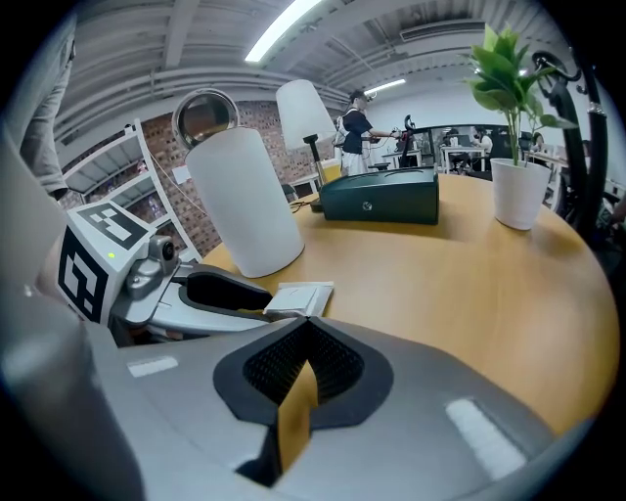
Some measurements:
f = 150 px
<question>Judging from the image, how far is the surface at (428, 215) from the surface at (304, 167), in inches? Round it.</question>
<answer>Around 123 inches.</answer>
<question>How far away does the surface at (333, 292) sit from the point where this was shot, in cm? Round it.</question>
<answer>Around 17 centimetres.</answer>
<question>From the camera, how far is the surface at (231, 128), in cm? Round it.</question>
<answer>Around 15 centimetres.</answer>
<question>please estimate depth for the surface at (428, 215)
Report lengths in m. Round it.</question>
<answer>Around 0.21 metres.</answer>
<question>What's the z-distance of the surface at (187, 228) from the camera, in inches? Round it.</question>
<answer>Around 62 inches.</answer>
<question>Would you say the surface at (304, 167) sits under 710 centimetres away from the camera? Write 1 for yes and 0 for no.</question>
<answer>1</answer>
